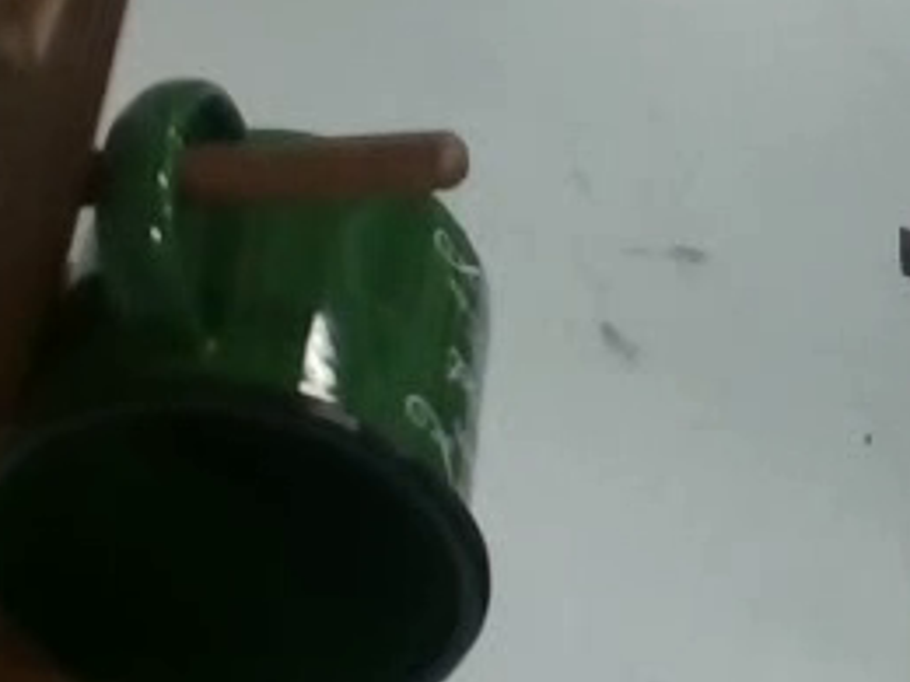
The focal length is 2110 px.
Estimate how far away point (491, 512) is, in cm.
51.8
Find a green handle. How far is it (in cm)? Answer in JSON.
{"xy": [138, 218], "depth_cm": 33.9}
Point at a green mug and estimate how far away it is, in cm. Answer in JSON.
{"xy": [222, 522], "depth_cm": 41.5}
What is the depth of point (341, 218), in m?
0.38
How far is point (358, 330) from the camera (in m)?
0.36
